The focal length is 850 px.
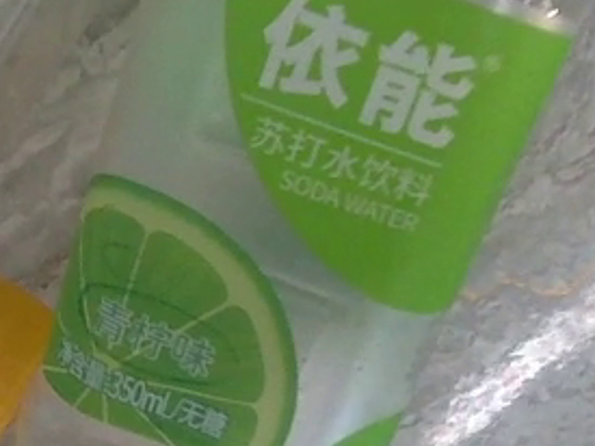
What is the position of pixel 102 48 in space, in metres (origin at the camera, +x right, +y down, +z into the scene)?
(-0.038, -0.034, 0.163)

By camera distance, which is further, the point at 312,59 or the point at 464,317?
the point at 464,317

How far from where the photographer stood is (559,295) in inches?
6.65

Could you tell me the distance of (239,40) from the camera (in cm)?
10.4

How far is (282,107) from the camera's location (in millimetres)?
106

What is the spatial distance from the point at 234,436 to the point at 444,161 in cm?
4.8

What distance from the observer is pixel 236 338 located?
115 mm

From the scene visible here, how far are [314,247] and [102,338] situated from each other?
33 millimetres

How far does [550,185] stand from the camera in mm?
163

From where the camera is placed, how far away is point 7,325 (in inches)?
5.56

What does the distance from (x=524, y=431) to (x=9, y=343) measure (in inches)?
4.12

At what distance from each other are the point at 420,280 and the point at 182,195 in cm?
3.3

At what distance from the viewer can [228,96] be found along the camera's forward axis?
106 mm

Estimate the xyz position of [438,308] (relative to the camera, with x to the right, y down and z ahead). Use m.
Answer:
(0.019, 0.012, 0.118)

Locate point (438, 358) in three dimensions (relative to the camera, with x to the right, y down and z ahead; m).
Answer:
(0.029, 0.027, 0.175)

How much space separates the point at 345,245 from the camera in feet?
0.362

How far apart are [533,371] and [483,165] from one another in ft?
0.259

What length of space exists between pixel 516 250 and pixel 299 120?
0.250ft

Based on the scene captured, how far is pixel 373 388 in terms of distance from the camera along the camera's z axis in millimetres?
119

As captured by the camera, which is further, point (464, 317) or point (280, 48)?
point (464, 317)
